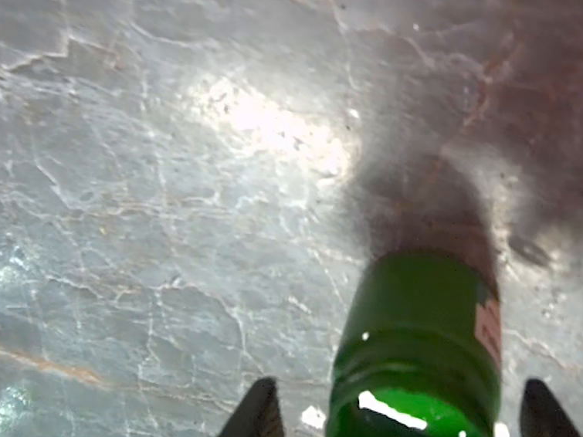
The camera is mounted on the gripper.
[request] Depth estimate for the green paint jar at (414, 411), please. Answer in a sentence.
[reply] The green paint jar at (414, 411) sits 0.103 m from the camera.
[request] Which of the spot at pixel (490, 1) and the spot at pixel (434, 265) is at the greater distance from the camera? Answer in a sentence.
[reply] In this photo, of the spot at pixel (490, 1) and the spot at pixel (434, 265), the more distant one is the spot at pixel (434, 265).
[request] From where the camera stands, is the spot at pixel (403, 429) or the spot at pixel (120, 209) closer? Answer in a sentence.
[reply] Between the spot at pixel (403, 429) and the spot at pixel (120, 209), the one closer to the camera is the spot at pixel (403, 429).
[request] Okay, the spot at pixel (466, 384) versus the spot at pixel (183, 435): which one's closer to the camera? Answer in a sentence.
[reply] Between the spot at pixel (183, 435) and the spot at pixel (466, 384), the nearer to the camera turns out to be the spot at pixel (466, 384).
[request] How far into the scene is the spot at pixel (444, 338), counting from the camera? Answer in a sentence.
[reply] The camera sees the spot at pixel (444, 338) at a depth of 0.096 m.
